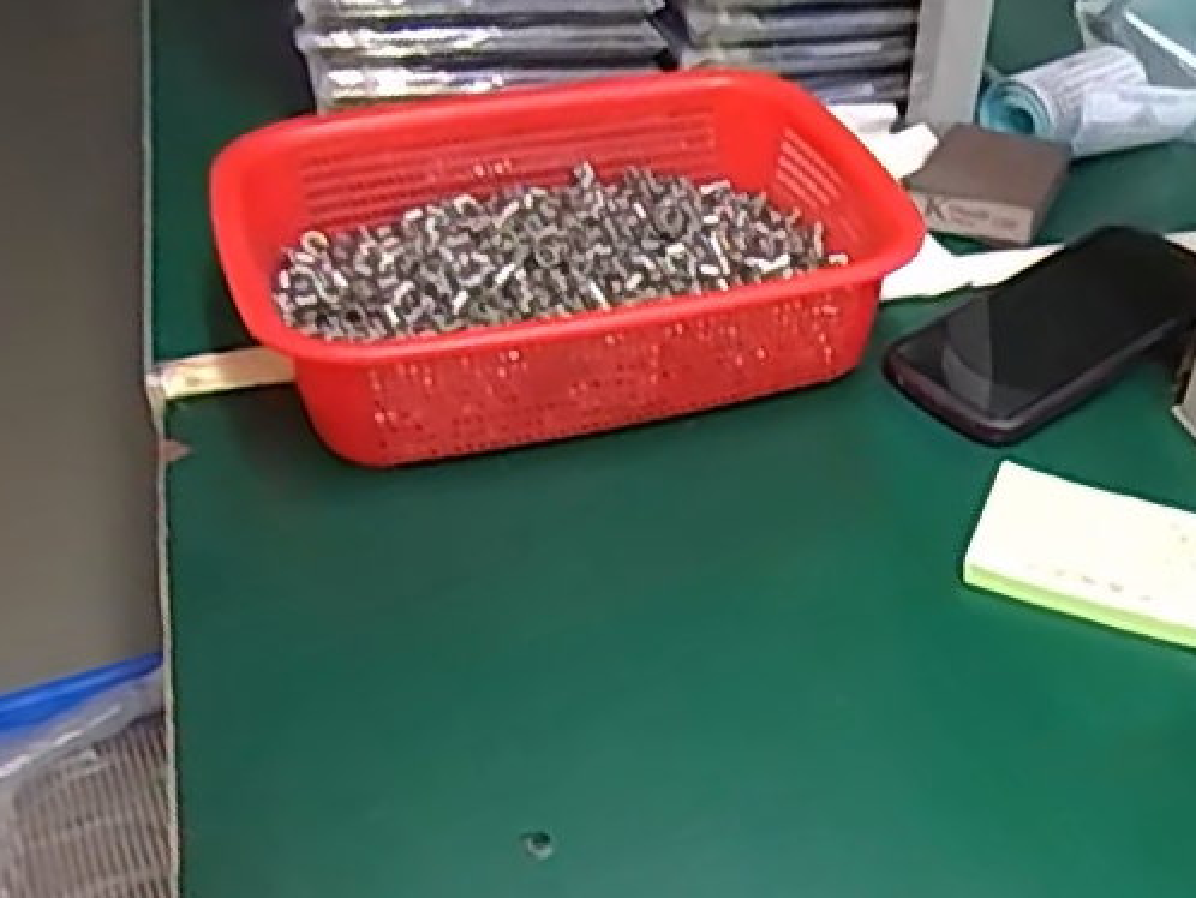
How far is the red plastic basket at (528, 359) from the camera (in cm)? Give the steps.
Opposite edges: (231, 302), (915, 207)
Physical size ≈ 31.5 cm
Size in pixels = √((915 - 231)² + (302 - 207)²) = 691 px
Focal length ≈ 1390 px
Distance = focal length · physical size / size in pixels = 1390 · 31.5 / 691 = 63.4 cm
